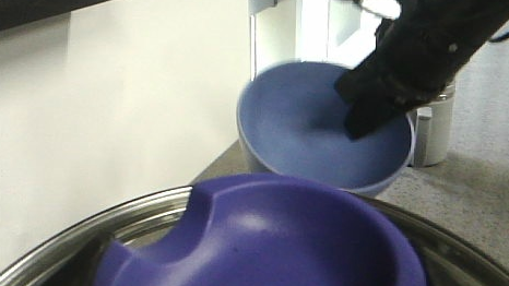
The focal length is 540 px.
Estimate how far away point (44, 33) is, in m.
0.472
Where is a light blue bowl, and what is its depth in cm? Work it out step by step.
Pixel: (292, 111)
Opposite edges: (238, 105), (413, 144)
Size in the image = sqrt((413 - 238)^2 + (144 - 105)^2) = 179 px
True size ≈ 15.8 cm
Depth = focal length * true size / size in the image = 540 * 15.8 / 179 = 47.7 cm
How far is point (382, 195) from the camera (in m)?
0.728
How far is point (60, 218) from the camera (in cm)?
52.7
